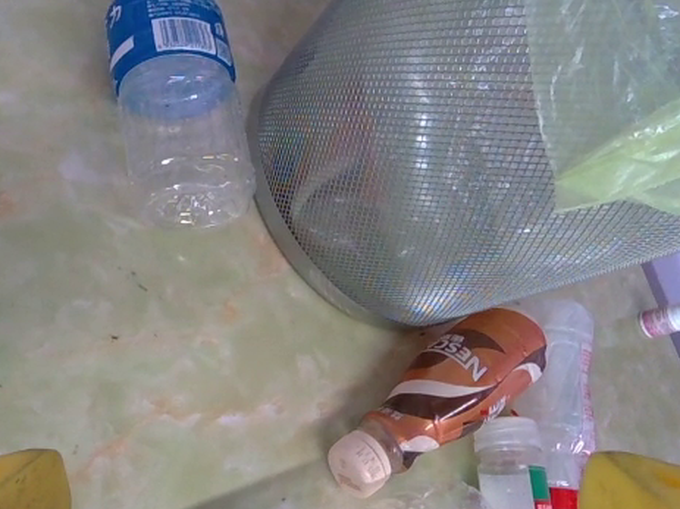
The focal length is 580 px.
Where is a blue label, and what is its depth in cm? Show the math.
Position in the image: (157, 18)
Edges: (107, 38), (224, 27)
Apparent size = sqrt((224 - 107)^2 + (38 - 27)^2) = 118 px
Physical size ≈ 6.0 cm
Depth = focal length * physical size / apparent size = 580 * 6.0 / 118 = 29.5 cm
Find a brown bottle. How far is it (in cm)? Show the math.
Position in the image: (460, 382)
Edges: (415, 359), (472, 430)
Apparent size = sqrt((472 - 415)^2 + (430 - 359)^2) = 91 px
Physical size ≈ 5.2 cm
Depth = focal length * physical size / apparent size = 580 * 5.2 / 91 = 33.1 cm
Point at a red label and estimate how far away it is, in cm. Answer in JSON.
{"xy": [566, 502], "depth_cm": 36.4}
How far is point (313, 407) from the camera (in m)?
0.326
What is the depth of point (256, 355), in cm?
31.5
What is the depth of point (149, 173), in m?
0.272
